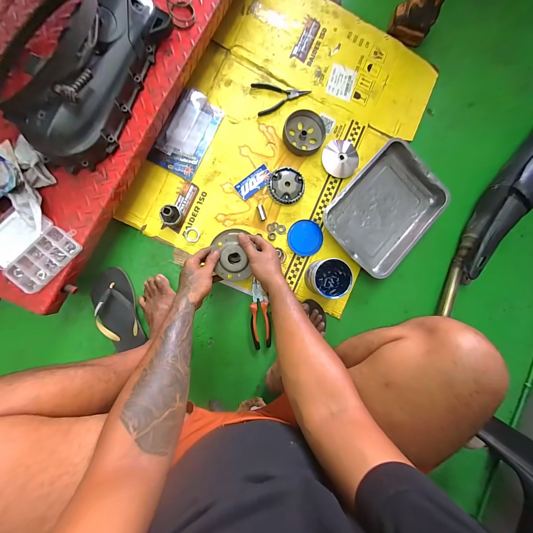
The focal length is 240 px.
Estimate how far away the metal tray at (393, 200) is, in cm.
69.3
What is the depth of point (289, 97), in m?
0.68
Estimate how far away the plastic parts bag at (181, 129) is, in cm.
62.5
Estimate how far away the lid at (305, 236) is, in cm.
69.3
